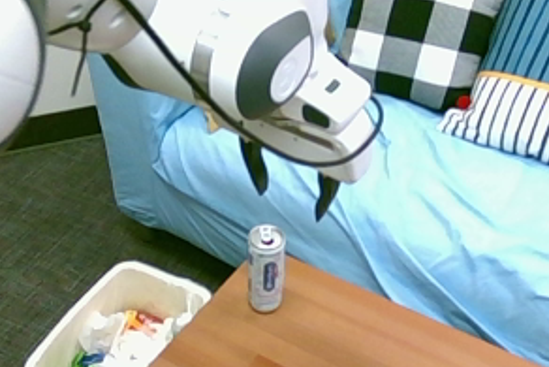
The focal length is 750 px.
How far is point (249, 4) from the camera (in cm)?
62.5
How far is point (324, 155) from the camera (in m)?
0.792
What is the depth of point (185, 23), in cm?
63.6
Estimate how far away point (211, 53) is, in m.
0.624
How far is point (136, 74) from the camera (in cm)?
67.2
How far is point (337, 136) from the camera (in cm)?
74.7
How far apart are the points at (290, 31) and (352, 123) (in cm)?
14.9
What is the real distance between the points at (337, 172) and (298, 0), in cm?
20.0
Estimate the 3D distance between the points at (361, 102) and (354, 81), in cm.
2.4
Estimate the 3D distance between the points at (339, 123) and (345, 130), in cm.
2.3
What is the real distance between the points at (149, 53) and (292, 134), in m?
0.205
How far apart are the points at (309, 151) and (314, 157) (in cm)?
0.8
